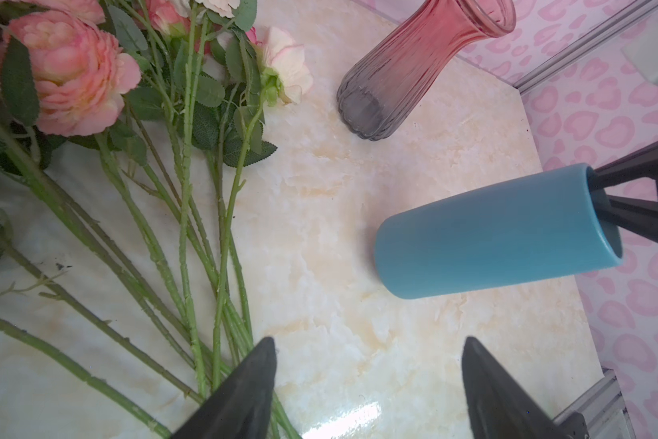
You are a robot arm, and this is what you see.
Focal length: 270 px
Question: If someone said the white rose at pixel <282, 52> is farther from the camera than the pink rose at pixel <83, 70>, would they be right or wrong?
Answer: right

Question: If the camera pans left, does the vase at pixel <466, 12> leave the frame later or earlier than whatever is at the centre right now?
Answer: earlier

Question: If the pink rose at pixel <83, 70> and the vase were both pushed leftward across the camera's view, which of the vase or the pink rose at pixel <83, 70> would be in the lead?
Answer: the pink rose

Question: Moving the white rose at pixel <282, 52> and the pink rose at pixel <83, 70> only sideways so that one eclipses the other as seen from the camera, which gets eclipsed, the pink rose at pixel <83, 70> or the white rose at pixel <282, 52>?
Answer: the white rose

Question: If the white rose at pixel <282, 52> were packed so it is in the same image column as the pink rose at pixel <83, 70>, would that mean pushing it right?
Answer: no

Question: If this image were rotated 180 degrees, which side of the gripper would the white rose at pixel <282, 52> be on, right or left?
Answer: right

